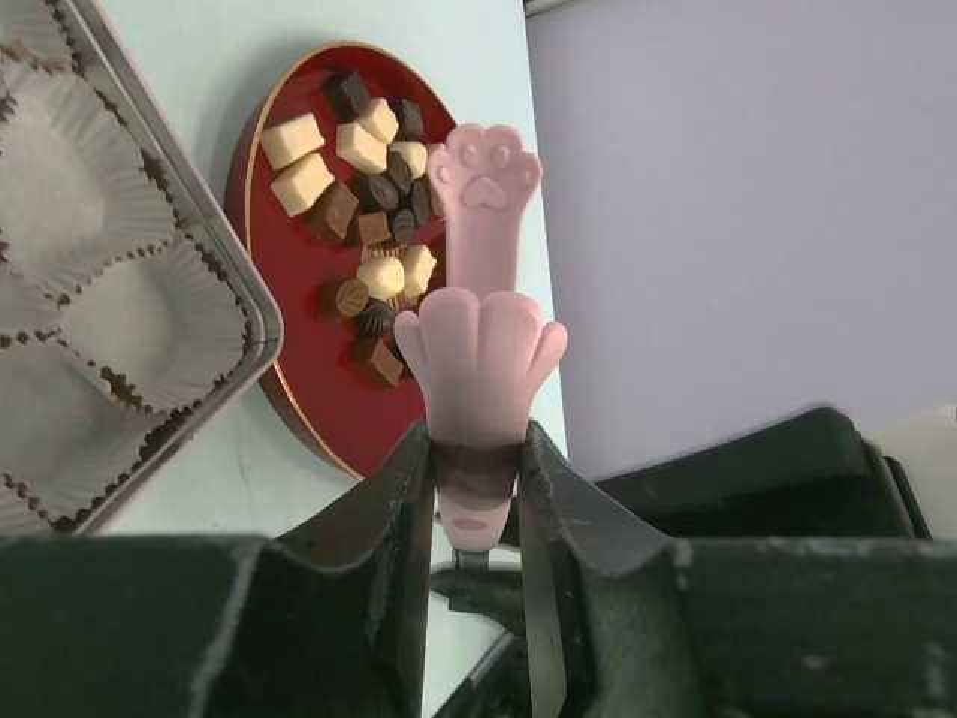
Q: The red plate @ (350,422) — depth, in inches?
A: 14.5 in
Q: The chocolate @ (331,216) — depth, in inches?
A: 13.5 in
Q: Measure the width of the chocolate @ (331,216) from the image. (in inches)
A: 0.9 in
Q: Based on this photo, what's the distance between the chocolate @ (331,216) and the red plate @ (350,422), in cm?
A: 12.7 cm
